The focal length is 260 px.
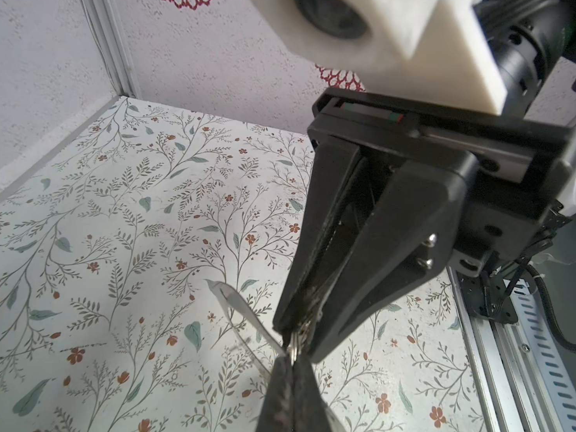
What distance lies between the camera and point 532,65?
0.395 feet

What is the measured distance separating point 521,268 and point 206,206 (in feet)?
1.60

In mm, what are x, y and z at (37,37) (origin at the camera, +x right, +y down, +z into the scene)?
(-434, -292, 464)

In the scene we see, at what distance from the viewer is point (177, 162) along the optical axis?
1.653 ft

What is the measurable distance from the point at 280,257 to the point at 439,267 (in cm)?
29.8

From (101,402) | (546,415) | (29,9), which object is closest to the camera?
(101,402)

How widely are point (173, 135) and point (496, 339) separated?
0.65 m

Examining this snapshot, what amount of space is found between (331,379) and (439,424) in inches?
5.11

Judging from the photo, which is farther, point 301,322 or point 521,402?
point 521,402

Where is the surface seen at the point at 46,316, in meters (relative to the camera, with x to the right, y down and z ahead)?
(-0.287, 0.113, 0.315)

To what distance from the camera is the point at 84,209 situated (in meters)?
0.41

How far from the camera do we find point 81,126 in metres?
0.54

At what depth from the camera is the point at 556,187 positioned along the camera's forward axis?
80 mm

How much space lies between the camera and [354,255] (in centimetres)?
9.8

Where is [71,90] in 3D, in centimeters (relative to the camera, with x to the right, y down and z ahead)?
(-44.1, -24.0, 54.4)

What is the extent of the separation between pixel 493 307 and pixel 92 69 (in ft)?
2.84

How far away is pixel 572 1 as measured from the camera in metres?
0.12

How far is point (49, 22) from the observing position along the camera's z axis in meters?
0.48

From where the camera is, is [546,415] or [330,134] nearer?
[330,134]

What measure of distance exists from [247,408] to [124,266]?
23.8 cm

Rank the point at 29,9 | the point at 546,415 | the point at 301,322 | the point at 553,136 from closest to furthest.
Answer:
the point at 553,136, the point at 301,322, the point at 546,415, the point at 29,9

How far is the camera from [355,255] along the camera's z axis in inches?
3.87

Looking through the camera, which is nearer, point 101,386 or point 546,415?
point 101,386
